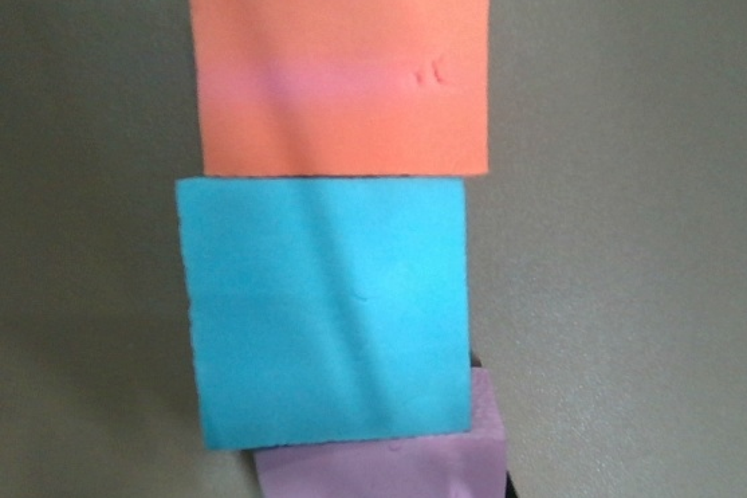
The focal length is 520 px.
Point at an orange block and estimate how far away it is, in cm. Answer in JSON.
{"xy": [335, 77], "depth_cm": 10.5}
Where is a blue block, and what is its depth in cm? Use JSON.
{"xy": [329, 289], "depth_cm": 11.2}
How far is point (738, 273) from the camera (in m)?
0.181
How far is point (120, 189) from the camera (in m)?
0.158
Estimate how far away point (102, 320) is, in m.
0.164
